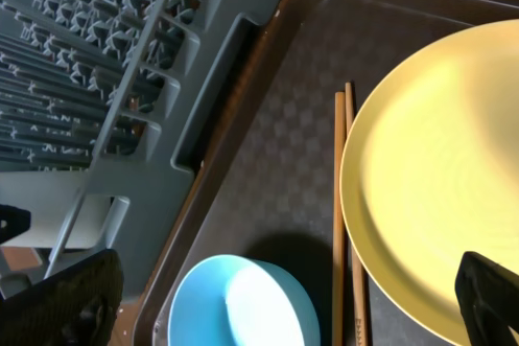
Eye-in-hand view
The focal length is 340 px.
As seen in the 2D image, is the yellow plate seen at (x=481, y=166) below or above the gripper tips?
above
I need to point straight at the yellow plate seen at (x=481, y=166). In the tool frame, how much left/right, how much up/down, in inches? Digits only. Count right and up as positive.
[4.7, -0.8]
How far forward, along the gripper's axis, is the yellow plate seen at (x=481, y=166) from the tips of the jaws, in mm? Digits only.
115
